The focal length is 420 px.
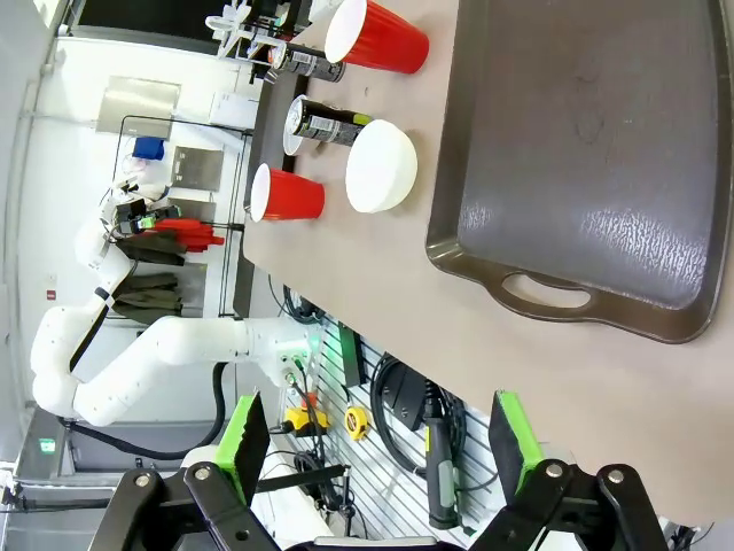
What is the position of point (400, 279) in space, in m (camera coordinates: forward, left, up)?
(0.505, -0.040, 0.006)

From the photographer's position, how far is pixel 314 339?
1.019 m

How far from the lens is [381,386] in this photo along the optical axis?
0.757m

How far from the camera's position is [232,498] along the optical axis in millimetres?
83

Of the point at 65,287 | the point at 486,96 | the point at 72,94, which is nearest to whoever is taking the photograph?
the point at 486,96

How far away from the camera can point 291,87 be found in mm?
890

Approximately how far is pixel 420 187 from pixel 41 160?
4066 mm

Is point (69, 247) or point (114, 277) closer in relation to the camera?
point (114, 277)

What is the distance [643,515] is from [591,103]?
0.311 metres

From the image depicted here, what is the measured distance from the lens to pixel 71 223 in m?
3.203

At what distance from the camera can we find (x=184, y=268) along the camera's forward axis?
4.037 m

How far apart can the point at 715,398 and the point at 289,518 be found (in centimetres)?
105.5

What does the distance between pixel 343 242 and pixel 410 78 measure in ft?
0.866

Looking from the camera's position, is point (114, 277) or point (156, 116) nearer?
point (114, 277)

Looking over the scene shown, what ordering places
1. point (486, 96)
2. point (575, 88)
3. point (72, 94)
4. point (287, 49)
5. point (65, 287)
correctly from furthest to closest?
point (65, 287) → point (72, 94) → point (287, 49) → point (486, 96) → point (575, 88)

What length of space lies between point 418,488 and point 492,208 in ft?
1.716

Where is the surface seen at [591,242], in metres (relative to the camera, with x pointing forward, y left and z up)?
(0.288, -0.172, 0.032)

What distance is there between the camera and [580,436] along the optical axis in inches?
11.22

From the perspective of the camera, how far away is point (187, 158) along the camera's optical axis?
3.665 m

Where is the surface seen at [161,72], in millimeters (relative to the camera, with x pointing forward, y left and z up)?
(3288, 1985, 2025)

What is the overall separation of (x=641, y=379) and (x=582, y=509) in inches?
8.56

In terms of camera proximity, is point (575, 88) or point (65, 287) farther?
point (65, 287)

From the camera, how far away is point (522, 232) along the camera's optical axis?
13.71 inches
